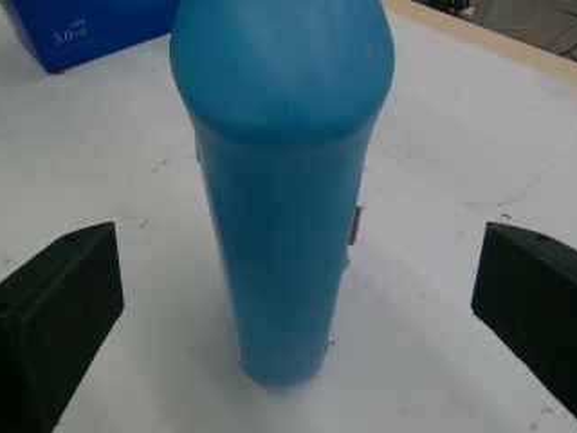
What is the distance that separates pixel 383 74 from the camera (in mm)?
82

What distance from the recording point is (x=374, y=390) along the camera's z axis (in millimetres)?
193

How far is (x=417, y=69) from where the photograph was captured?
0.387m

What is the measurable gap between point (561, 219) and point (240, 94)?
0.274 metres

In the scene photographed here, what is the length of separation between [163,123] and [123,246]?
125mm

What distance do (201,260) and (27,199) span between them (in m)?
0.141

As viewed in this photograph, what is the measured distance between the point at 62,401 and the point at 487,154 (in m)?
0.324

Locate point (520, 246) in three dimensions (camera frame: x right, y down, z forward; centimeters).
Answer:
(4.8, 0.6, 8.4)

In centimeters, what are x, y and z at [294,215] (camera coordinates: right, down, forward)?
(0.1, 0.0, 9.7)

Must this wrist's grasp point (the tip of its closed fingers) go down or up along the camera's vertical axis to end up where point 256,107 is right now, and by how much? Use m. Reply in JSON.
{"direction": "up", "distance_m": 0.027}

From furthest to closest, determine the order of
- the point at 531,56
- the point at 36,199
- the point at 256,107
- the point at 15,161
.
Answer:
the point at 531,56 → the point at 15,161 → the point at 36,199 → the point at 256,107

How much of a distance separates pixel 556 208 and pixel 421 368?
0.526 ft

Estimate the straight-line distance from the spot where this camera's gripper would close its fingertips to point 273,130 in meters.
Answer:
0.043

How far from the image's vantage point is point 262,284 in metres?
0.119

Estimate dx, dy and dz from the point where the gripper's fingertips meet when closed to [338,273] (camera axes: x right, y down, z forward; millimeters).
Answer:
(16, 12, 17)

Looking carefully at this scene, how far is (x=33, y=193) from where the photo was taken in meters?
0.269

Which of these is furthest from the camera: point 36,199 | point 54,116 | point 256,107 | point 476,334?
point 54,116

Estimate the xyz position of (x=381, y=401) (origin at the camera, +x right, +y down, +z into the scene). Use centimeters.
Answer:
(4.4, 8.8, 19.0)

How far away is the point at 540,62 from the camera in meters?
0.410

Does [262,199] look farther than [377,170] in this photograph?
No

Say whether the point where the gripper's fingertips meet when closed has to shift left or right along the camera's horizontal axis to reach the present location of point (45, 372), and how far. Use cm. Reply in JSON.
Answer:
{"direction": "left", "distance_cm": 3.9}

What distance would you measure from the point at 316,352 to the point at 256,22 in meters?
0.133

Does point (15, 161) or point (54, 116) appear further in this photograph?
point (54, 116)

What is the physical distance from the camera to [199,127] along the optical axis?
0.273 feet

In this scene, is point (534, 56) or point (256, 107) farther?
point (534, 56)

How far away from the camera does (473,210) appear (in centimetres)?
27.5

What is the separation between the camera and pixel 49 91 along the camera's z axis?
0.350m
